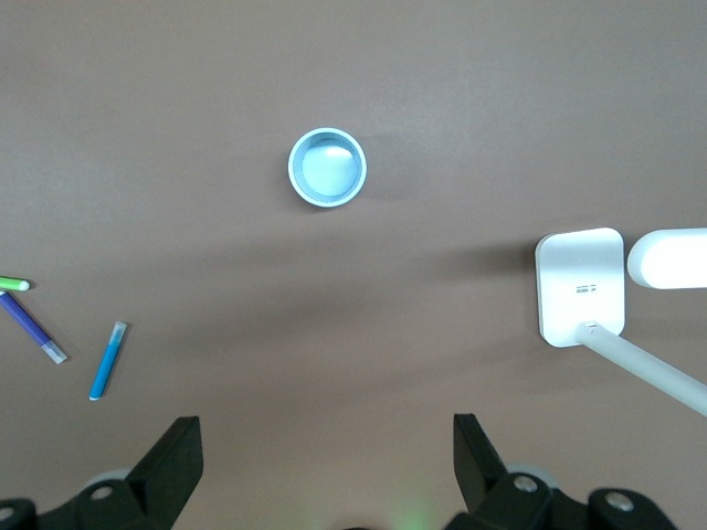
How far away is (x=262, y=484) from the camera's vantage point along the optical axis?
68.8 cm

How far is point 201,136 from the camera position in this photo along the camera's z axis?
58.1 cm

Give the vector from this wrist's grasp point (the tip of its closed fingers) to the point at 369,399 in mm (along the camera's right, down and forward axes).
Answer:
(31, 144, 494)

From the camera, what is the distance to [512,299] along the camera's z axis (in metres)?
0.625

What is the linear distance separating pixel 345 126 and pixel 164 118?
0.246 metres

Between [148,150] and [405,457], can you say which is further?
[405,457]

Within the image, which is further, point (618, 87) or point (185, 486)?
point (618, 87)

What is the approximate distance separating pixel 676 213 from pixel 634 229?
61mm

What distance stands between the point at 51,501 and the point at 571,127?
0.987 m

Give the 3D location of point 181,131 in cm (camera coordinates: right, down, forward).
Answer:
(-23.8, -18.4, 58.0)

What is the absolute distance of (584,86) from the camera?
566 millimetres

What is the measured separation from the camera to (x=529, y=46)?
556mm

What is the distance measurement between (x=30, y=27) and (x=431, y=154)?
21.72 inches

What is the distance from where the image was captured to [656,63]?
56.0cm

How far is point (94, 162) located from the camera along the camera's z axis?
588mm

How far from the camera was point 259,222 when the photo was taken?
60.4 cm

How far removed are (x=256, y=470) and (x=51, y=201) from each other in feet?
1.667

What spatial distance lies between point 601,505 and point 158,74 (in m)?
0.647

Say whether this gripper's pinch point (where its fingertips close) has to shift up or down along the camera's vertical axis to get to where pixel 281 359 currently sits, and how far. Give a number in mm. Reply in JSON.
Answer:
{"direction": "down", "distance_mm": 80}

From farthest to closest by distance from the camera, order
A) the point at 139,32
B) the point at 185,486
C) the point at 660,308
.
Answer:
the point at 660,308
the point at 139,32
the point at 185,486

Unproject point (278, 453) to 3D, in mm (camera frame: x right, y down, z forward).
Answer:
(-123, 297, 677)

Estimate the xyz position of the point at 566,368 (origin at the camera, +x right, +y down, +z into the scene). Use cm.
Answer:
(32.0, 15.5, 64.6)

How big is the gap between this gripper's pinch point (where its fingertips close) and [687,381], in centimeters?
41.7

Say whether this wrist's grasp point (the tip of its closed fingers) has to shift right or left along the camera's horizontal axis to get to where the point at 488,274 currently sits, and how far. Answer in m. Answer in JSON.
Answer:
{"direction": "right", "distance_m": 0.203}

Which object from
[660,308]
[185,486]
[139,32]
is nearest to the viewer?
[185,486]

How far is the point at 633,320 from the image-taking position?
0.630m

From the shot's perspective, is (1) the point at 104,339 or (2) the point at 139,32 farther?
(1) the point at 104,339
